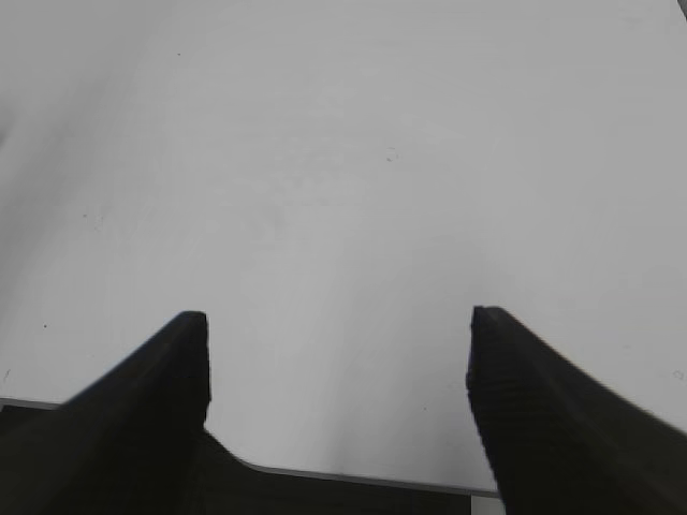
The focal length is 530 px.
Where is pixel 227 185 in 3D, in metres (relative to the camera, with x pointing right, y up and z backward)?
(-0.102, 0.045, -0.451)

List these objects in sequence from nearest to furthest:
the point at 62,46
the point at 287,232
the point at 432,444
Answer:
1. the point at 432,444
2. the point at 287,232
3. the point at 62,46

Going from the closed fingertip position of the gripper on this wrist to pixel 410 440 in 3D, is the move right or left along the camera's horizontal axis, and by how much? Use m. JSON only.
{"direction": "right", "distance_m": 0.040}

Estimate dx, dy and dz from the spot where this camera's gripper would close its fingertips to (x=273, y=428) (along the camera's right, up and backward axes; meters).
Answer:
(-0.044, -0.093, -0.207)

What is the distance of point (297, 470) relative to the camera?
313 mm

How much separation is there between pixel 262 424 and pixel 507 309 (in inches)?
7.21

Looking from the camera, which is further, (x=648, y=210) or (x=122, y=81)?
(x=122, y=81)

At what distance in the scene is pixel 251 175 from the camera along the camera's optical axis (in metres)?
0.456

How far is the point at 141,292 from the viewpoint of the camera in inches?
15.32

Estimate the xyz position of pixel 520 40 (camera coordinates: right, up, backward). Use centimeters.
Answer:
(18.2, 20.7, -55.5)

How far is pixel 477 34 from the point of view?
56.3 centimetres

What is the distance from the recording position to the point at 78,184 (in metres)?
0.456

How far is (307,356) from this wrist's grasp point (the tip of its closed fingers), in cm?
24.2

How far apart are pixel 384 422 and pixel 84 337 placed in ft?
0.705

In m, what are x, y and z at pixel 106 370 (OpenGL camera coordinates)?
(-0.159, -0.089, -0.354)

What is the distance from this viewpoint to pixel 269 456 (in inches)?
12.51

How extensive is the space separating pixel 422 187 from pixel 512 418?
35.5 cm

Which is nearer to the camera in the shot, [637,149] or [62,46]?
[637,149]

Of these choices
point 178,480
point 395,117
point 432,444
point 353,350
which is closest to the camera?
point 178,480

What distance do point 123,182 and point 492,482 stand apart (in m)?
0.365

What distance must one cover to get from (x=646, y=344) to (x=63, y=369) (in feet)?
1.276

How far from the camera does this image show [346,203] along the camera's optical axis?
43.5 cm

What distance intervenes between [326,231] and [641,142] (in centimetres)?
28.7

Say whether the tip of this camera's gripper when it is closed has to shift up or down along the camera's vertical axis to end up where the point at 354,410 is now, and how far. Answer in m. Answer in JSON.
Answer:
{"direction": "down", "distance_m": 0.084}

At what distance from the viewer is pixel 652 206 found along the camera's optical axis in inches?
16.60

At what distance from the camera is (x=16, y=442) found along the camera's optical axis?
7.1 centimetres
